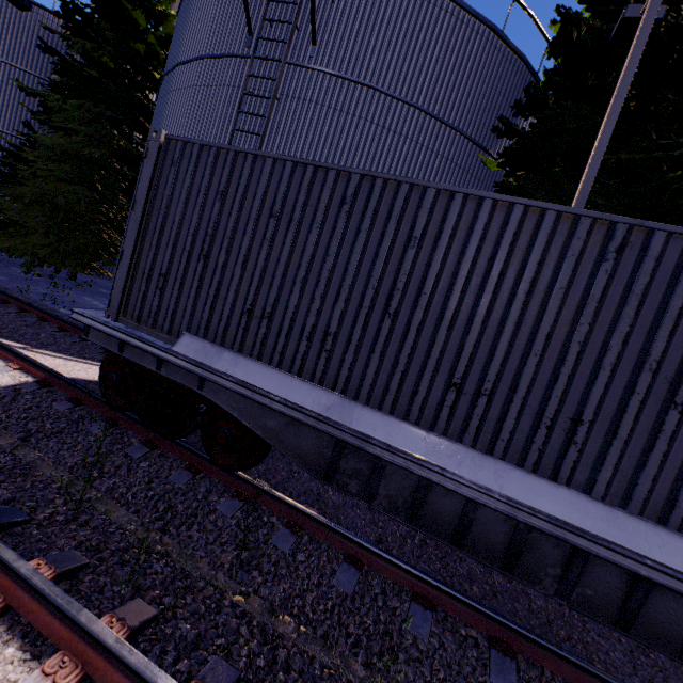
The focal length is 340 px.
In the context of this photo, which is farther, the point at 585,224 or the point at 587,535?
the point at 585,224

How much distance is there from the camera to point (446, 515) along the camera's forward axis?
3.31 m

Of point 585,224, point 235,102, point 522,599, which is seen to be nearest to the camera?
point 585,224

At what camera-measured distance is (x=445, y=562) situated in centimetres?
427

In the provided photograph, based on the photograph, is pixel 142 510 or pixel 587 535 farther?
pixel 142 510

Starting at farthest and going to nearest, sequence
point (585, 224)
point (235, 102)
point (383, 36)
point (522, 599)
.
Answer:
point (235, 102) → point (383, 36) → point (522, 599) → point (585, 224)

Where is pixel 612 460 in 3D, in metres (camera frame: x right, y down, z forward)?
(2.34, 1.03, 2.95)

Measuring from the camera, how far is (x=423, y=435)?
3395mm

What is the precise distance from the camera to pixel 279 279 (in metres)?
4.00

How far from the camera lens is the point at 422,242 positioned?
3.50m

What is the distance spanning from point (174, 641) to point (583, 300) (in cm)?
427

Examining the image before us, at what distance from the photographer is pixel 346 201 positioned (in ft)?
12.3

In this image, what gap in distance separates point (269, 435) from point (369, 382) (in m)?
1.34

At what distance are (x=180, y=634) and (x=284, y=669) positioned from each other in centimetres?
83

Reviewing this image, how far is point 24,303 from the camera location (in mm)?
9000

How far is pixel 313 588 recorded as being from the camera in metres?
3.35

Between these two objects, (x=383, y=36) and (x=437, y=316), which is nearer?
(x=437, y=316)

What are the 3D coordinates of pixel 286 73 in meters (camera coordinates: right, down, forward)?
(-1.59, -7.77, 9.88)

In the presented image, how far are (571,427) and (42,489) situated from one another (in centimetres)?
526

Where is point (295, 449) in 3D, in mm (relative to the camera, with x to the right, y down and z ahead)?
(-521, 1216, 3834)

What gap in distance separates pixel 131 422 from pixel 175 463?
108 cm

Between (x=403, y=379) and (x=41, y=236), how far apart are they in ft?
64.2

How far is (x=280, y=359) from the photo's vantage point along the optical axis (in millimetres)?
3992
